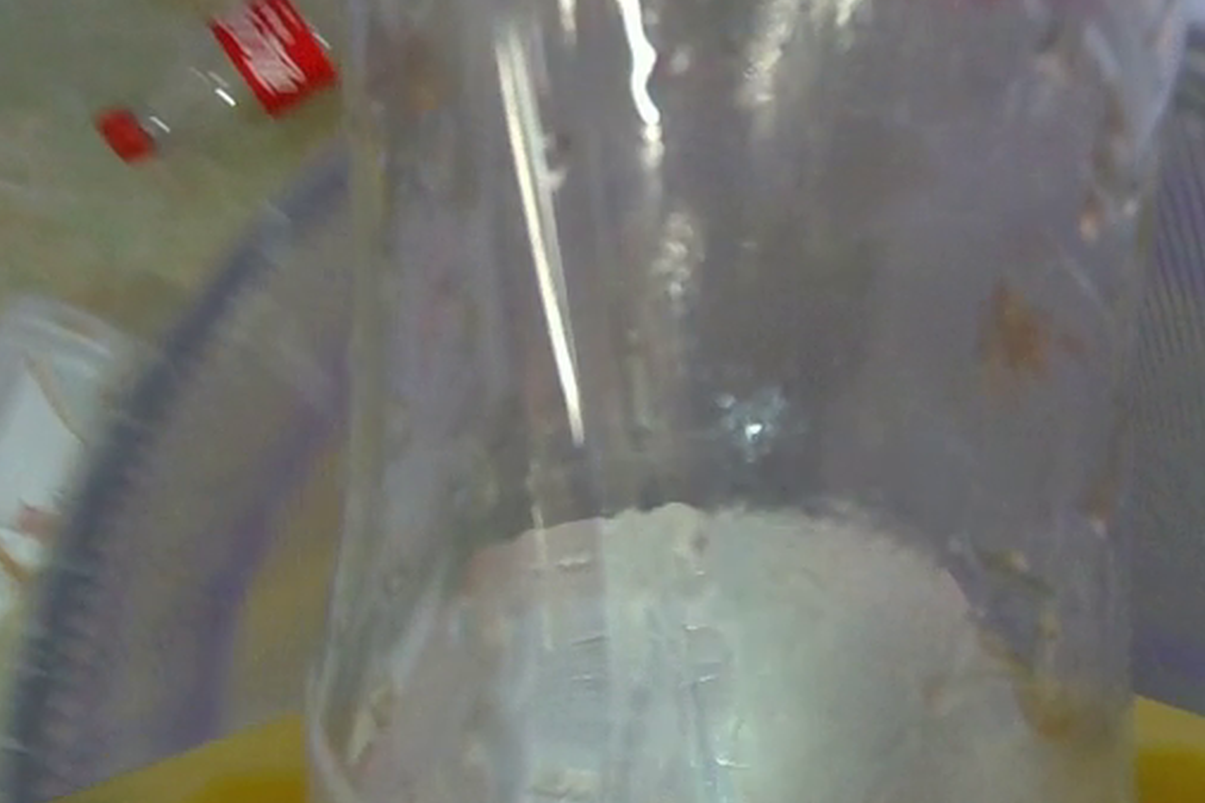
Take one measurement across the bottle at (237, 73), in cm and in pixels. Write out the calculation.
Real size ~ 13.1 cm
Endpoints: (114, 151), (312, 27)
Apparent size = sqrt((312 - 114)**2 + (151 - 27)**2) = 234 px
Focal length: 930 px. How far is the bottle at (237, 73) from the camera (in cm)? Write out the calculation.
Distance = focal length * real size / apparent size = 930 * 13.1 / 234 = 52.1 cm
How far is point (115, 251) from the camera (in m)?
0.533
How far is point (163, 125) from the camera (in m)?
0.572
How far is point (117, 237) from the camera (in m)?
0.537
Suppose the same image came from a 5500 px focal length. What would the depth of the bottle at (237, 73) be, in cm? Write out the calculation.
Distance = focal length * real size / apparent size = 5500 * 13.1 / 234 = 307.9 cm
